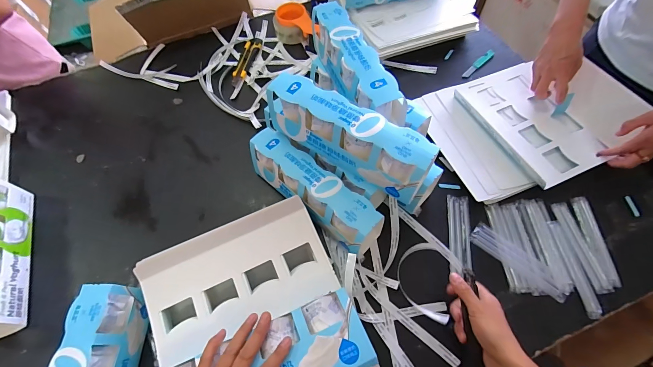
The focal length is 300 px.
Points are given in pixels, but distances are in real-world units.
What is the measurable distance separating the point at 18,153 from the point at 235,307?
65.7 cm

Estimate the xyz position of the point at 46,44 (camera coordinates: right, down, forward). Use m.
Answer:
(-0.773, -0.385, 0.821)

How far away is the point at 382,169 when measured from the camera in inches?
16.84

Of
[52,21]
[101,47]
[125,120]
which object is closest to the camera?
[125,120]

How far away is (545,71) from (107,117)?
96.2cm

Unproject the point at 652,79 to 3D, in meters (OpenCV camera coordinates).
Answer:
(0.591, -0.188, 0.539)

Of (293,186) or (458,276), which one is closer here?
(458,276)

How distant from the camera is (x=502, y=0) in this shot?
1.079 meters

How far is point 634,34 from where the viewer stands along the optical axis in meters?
0.572

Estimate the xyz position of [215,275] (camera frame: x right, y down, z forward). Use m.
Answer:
(-0.170, 0.141, 0.456)

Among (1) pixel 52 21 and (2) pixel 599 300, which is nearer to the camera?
(2) pixel 599 300

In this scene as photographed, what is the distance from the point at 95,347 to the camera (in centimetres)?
39.5

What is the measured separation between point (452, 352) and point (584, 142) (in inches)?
18.42

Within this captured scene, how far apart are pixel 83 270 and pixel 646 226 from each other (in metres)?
1.006

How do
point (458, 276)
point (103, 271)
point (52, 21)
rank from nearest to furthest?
1. point (458, 276)
2. point (103, 271)
3. point (52, 21)

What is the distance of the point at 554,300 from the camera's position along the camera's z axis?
458 mm

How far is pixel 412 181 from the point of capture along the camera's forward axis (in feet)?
1.295

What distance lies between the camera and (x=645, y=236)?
20.30 inches

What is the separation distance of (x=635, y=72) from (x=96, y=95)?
116.8 centimetres

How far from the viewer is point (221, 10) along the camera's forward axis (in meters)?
0.801

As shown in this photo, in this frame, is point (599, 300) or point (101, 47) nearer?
point (599, 300)

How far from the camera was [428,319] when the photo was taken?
46.5cm

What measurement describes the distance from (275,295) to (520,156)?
50.9 cm
